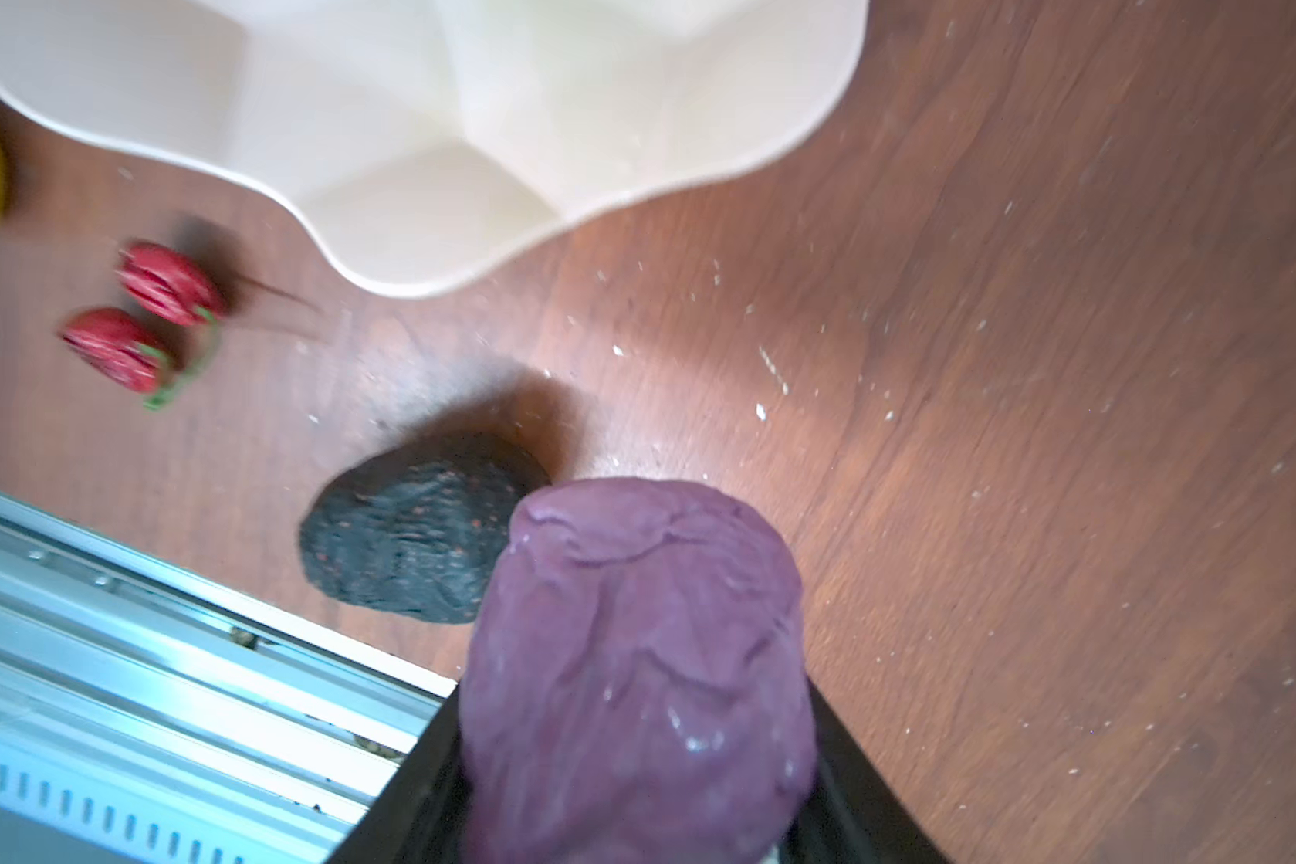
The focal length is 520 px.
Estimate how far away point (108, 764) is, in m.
0.245
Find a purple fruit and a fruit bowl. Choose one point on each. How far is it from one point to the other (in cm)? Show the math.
Purple fruit: pixel (641, 620), depth ~ 6.6 cm
Fruit bowl: pixel (417, 122), depth ~ 14.9 cm
Gap in the image plane ~ 11.9 cm
Depth gap = 14.9 - 6.6 = 8.3 cm
Straight-line distance = sqrt(gap in the image plane**2 + depth gap**2) = sqrt(11.9**2 + 8.3**2) = 14.5 cm
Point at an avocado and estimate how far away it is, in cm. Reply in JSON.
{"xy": [417, 540], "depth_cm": 15.0}
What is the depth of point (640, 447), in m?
0.196
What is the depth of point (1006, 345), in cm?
18.1
